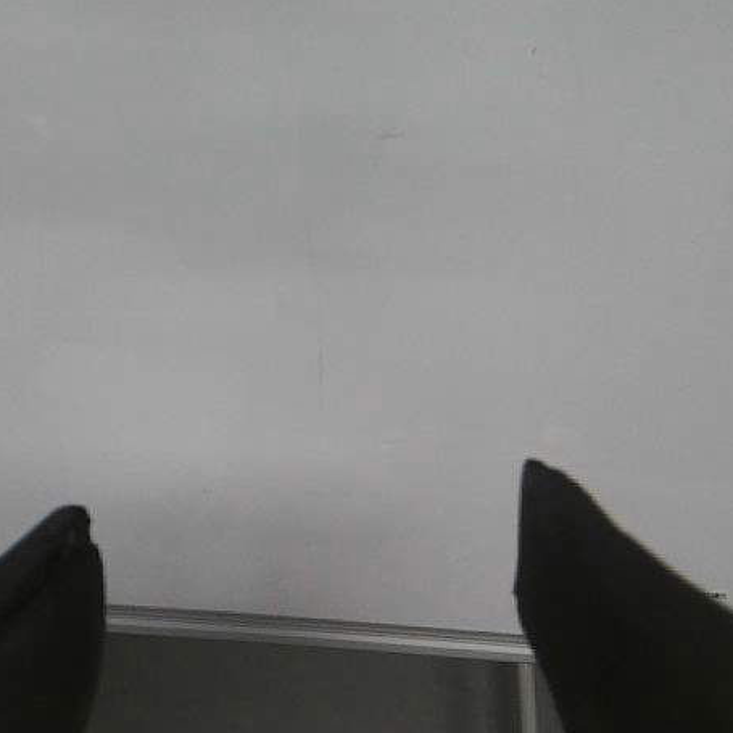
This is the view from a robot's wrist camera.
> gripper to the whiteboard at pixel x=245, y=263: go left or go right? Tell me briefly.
Left!
